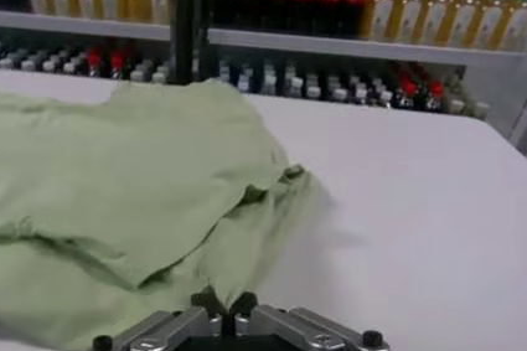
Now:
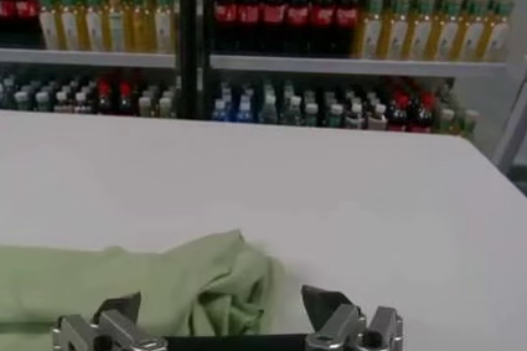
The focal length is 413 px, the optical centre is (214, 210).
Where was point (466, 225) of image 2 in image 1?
[489, 214]
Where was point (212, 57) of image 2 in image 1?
[210, 31]
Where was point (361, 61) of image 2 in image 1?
[369, 43]
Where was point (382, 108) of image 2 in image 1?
[388, 95]
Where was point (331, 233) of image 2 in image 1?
[329, 216]
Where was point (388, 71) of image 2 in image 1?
[397, 55]
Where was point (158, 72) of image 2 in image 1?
[152, 46]
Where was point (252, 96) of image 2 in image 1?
[251, 75]
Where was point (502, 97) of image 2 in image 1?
[516, 89]
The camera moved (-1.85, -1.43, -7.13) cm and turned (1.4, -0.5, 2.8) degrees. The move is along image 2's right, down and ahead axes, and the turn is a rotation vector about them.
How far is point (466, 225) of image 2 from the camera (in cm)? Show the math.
Same point in image 1: (489, 214)
Lens distortion: small
Corrected for the turn = (489, 214) rotated by (-1.4, 0.5, -2.8) degrees = (494, 211)
Parallax in x = 494 − 466 = 28 px
Pixels from centre = 494 − 214 = 280 px
Depth = (focal length × move right − pixels from centre × move ahead) / parallax = (413 × (-1.85) − 280 × (-7.13)) / 28 = (-764.05 − (-1996.4)) / 28 = 1232.35 / 28 = 44.0 cm
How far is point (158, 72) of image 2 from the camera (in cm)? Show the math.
Same point in image 1: (152, 46)
Lens distortion: small
Corrected for the turn = (152, 46) rotated by (-1.4, 0.5, -2.8) degrees = (149, 61)
Parallax in y = 61 − 72 = -11 px
Pixels from centre = 61 − 210 = -149 px
Depth = (focal length × move down − pixels from centre × move ahead) / parallax = (413 × (-1.43) − (-149) × (-7.13)) / (-11) = (-590.59 − 1062.37) / (-11) = -1652.96 / (-11) = 150.3 cm
